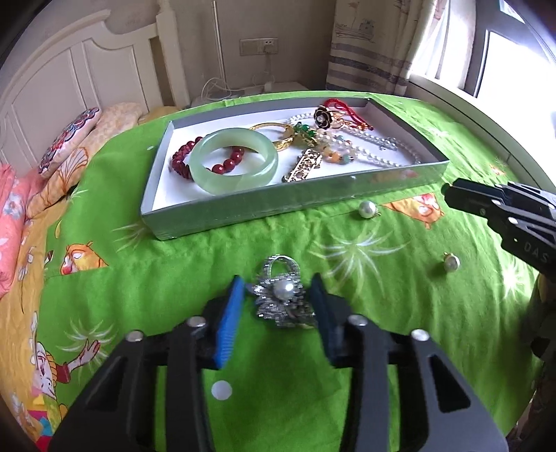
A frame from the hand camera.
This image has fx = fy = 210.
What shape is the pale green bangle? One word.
Round
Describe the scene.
A white-lined tray of bracelets and other jewellery sits on a bright green cloth with printed designs. A silvery piece with a pearl is near the gripper's dark fingers, and a few small pearly pieces lie loose on the cloth. A white headboard, floral bedding and a curtained window are in the background, and another black gripper reaches in from the right.
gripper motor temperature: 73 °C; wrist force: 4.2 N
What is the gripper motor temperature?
The gripper motor temperature is 73 °C.
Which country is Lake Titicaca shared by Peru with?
Peru shares Lake Titicaca with Bolivia.
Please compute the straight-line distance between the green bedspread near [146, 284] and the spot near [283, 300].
9.7 cm
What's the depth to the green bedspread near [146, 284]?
12.7 cm
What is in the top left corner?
It is a white headboard.
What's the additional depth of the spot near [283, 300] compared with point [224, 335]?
4.2 cm
